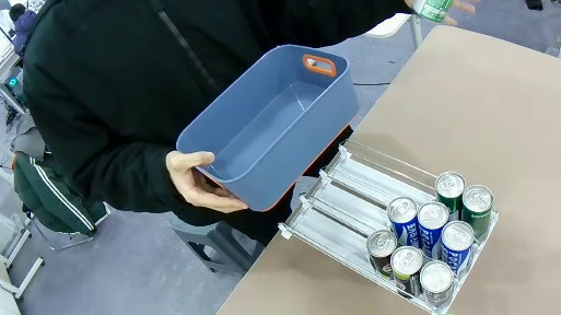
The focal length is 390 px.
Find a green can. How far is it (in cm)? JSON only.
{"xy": [476, 209], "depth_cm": 60.5}
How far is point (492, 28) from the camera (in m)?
2.264
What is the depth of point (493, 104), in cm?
86.5
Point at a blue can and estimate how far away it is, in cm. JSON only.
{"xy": [457, 234], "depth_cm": 59.2}
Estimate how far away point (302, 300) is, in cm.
75.9
